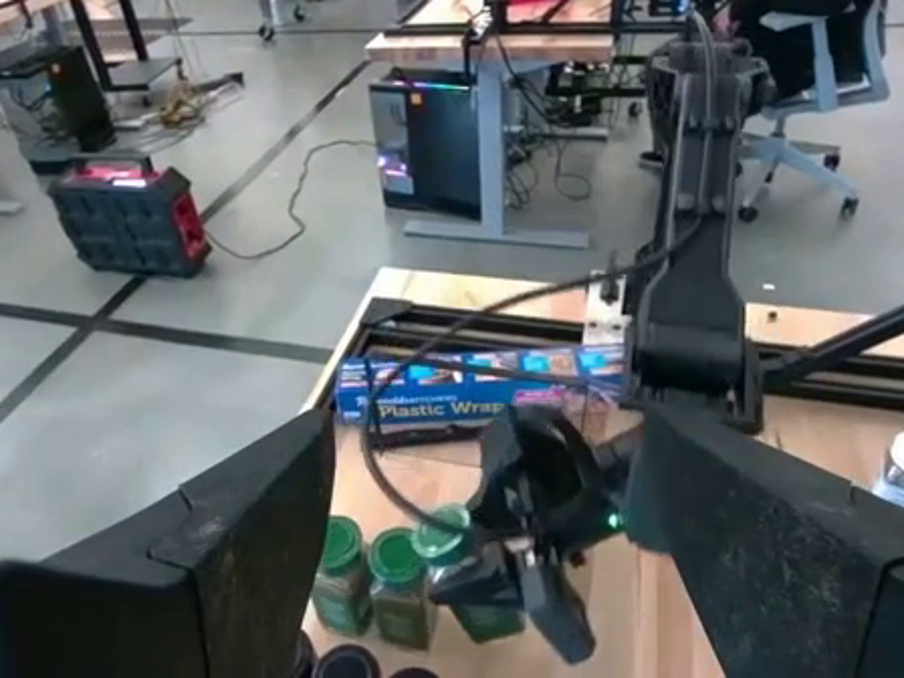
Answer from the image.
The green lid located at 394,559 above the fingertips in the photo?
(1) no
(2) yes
(1)
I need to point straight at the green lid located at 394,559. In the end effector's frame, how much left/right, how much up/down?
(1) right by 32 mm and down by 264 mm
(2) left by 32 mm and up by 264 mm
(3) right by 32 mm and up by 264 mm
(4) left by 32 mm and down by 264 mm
(4)
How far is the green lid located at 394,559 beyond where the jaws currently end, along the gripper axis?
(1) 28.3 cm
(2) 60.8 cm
(1)
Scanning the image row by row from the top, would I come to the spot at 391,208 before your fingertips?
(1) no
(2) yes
(2)
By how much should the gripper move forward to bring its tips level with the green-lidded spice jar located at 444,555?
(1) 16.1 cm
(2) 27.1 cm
(2)
